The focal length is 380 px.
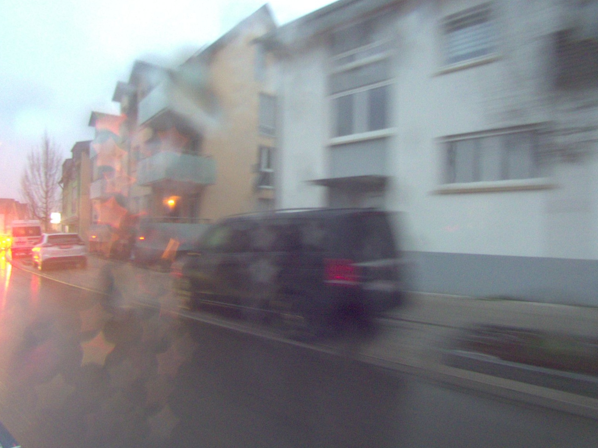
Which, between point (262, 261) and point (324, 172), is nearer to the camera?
point (262, 261)

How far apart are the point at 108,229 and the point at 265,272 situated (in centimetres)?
1888

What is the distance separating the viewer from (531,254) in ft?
26.1

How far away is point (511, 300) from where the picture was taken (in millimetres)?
8085

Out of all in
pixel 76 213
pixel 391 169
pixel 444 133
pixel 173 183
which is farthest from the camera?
pixel 76 213

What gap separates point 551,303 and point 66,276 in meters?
17.7

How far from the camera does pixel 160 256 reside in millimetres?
17574

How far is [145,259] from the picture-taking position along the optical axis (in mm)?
19252

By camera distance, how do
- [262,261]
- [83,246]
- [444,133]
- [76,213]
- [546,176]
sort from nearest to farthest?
1. [262,261]
2. [546,176]
3. [444,133]
4. [83,246]
5. [76,213]

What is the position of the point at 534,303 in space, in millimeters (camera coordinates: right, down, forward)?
(4683, 1537, 7807)

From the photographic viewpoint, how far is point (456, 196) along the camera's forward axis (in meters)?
8.90

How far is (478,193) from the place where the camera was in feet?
28.2

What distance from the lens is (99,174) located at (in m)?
28.7

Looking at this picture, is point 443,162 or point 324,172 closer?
point 443,162

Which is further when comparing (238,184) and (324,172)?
(238,184)

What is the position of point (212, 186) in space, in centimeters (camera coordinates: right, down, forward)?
(-388, -166, 1717)

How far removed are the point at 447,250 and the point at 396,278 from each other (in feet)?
12.4

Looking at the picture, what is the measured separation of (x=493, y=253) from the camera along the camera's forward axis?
8.38m

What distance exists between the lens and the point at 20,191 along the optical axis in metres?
20.6

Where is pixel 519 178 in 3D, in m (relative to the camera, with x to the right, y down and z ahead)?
(4.62, -0.94, 8.22)

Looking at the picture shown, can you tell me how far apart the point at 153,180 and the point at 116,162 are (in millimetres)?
9686

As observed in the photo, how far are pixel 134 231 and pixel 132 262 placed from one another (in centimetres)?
377

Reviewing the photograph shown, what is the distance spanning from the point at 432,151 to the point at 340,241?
17.6 ft
